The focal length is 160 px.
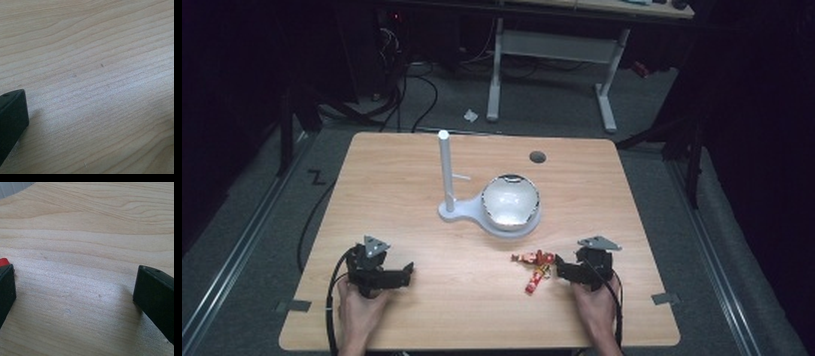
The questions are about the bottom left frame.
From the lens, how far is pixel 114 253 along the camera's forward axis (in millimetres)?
123

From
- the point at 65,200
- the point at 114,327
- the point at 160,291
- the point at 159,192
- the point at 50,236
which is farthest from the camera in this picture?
the point at 159,192

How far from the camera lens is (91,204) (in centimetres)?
14.4

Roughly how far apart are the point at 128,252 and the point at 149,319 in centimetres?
4.9

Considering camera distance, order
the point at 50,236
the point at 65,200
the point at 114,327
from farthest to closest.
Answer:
the point at 65,200 > the point at 50,236 > the point at 114,327

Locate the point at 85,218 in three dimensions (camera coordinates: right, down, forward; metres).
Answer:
(-0.002, -0.043, 0.135)

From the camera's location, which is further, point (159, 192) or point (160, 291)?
point (159, 192)

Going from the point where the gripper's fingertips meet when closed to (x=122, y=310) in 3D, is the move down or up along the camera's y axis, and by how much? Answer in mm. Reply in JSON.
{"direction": "down", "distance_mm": 19}

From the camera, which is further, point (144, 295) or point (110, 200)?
point (110, 200)

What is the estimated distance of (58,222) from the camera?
0.129 meters

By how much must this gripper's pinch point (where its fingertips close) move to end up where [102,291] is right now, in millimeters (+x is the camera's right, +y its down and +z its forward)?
(19, 9, -6)

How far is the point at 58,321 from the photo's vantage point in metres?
0.093

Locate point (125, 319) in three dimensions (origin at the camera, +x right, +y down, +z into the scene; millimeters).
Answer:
(23, 31, 101)

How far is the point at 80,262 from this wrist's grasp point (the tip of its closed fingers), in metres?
0.012

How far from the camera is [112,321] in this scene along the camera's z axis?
9.9 cm

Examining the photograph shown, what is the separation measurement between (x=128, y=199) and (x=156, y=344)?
0.398 feet

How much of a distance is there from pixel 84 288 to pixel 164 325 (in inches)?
1.92

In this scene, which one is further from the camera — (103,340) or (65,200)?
(65,200)

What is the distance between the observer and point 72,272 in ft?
0.361

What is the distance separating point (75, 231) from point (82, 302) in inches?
2.28

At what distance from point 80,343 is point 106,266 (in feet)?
0.178

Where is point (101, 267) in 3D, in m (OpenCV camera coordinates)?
(0.010, -0.001, 0.115)

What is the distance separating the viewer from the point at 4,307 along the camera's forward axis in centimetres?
7.2

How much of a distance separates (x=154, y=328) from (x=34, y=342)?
7.1cm

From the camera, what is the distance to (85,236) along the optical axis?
0.126 m

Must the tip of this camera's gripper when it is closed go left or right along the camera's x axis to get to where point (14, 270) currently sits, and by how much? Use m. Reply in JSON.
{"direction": "left", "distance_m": 0.041}

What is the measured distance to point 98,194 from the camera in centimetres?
15.2
